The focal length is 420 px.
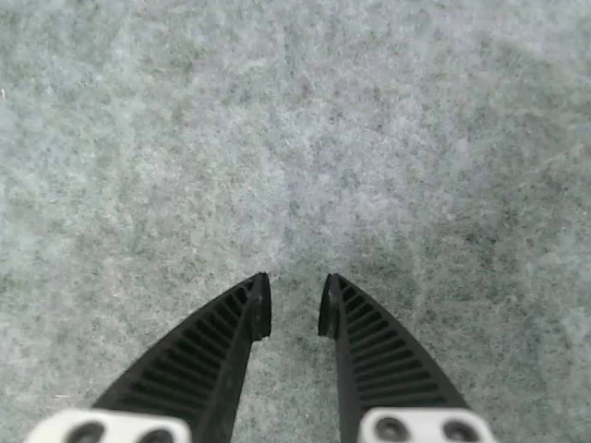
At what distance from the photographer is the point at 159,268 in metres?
0.139

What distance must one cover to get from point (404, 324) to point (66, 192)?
0.399 ft

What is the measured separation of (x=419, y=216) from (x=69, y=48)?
0.135m

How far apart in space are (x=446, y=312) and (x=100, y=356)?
11.3cm

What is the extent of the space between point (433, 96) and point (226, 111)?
7.0 cm

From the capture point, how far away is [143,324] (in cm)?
13.8

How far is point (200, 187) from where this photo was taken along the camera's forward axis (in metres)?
0.142

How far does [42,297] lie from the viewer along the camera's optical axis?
0.140 m

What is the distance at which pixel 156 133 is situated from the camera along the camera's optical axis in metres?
0.144

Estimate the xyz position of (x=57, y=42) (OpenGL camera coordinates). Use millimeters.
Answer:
(-83, 61, -149)

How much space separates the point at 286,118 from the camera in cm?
14.3

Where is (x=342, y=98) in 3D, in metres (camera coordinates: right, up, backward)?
(0.017, 0.040, -0.143)

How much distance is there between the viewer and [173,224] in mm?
141

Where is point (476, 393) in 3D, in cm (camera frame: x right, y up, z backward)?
(5.8, -5.6, -13.2)

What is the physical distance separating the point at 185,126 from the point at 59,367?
0.089 metres

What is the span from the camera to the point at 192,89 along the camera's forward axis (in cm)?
14.5

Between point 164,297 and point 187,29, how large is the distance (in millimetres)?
93

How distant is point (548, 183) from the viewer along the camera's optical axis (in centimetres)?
13.8
